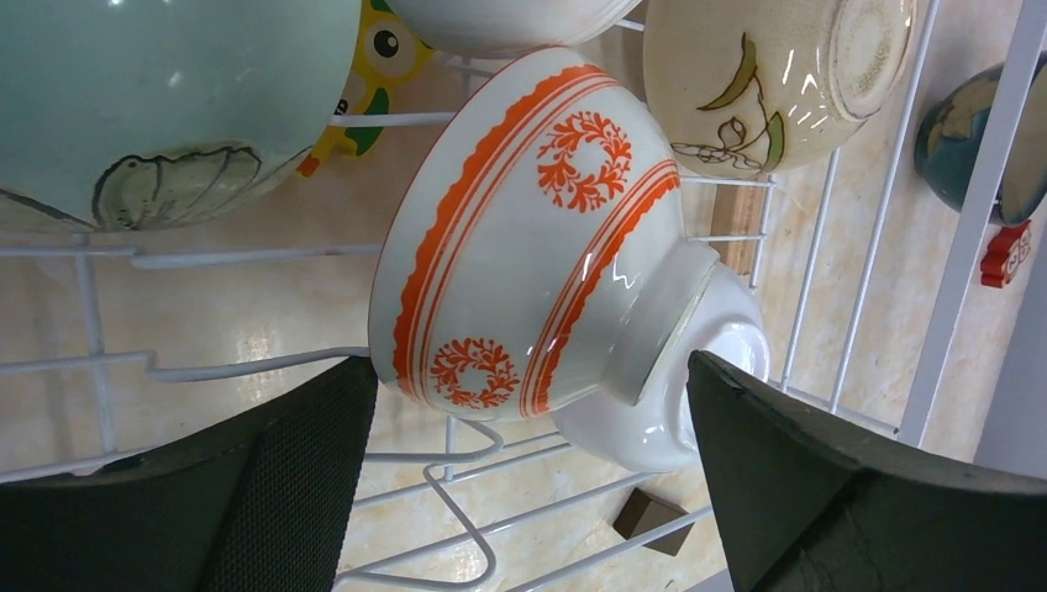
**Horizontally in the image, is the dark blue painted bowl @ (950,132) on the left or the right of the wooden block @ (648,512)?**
Right

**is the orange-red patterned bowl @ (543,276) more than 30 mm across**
Yes

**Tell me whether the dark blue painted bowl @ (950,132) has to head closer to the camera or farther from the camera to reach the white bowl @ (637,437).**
Closer

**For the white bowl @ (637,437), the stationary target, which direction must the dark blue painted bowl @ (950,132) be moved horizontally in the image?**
Left

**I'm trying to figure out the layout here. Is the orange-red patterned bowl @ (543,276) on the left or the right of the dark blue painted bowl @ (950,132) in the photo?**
Left

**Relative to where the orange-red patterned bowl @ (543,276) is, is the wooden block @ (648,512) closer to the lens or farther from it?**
Farther

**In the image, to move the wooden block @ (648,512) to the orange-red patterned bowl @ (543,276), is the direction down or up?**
Up

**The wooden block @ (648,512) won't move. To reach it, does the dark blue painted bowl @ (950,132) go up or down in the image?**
Down

